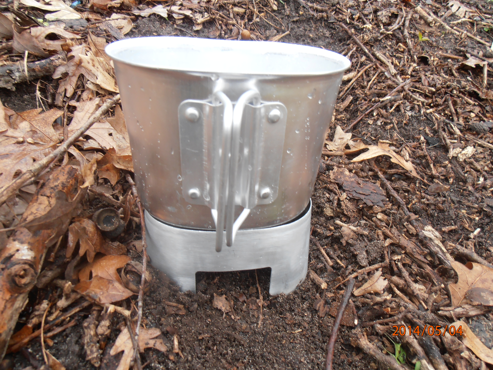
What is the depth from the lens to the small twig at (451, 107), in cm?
46.0
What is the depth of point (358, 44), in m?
0.570
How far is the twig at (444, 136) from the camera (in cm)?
42.3
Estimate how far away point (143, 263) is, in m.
0.227
